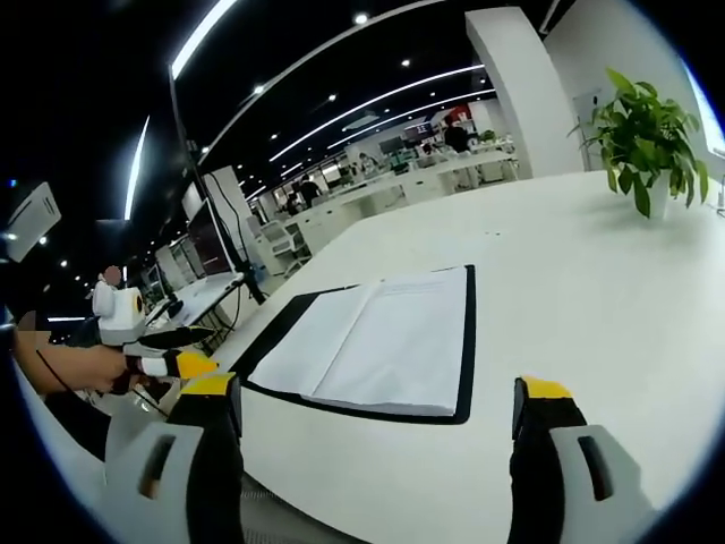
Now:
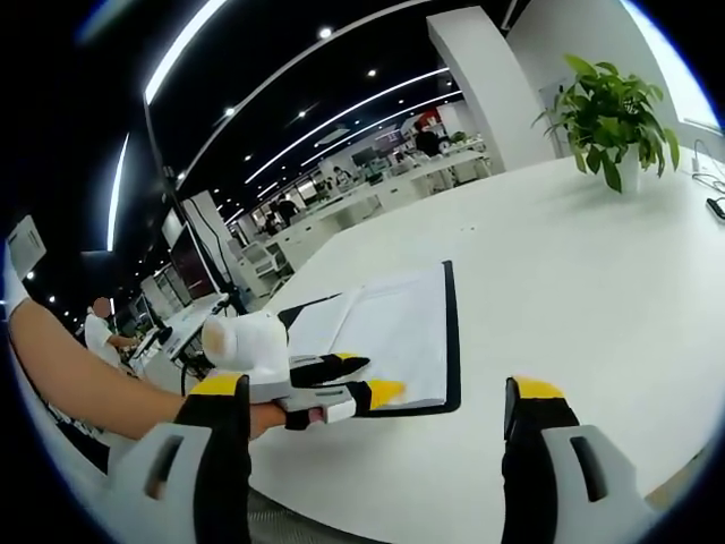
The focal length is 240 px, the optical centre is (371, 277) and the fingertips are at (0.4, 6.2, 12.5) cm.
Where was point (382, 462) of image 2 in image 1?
[386, 465]
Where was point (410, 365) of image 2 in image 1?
[424, 370]
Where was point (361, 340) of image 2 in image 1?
[377, 337]
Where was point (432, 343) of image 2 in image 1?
[447, 350]
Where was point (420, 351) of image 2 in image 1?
[435, 356]
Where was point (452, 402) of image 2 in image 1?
[461, 415]
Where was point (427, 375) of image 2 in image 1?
[440, 381]
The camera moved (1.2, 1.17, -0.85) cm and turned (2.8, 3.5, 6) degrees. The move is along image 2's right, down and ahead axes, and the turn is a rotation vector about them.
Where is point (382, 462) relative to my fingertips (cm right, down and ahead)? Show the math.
Match in image 1: (386, 465)
Lens distortion: too large to triangulate
Depth by eye ≈ 18.2 cm
Right of the camera ≈ 1.0 cm
Down from the camera ≈ 18.1 cm
Offset = (right, down, depth) − fingertips = (1.0, 18.1, 18.2) − (0.4, 6.2, 12.5) = (0.6, 11.9, 5.7) cm
Between the fingers? no
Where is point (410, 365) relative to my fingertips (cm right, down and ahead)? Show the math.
Match in image 1: (424, 370)
Lens distortion: too large to triangulate
Depth by eye ≈ 27.1 cm
Right of the camera ≈ 4.6 cm
Down from the camera ≈ 10.6 cm
Offset = (right, down, depth) − fingertips = (4.6, 10.6, 27.1) − (0.4, 6.2, 12.5) = (4.2, 4.4, 14.6) cm
Between the fingers? no
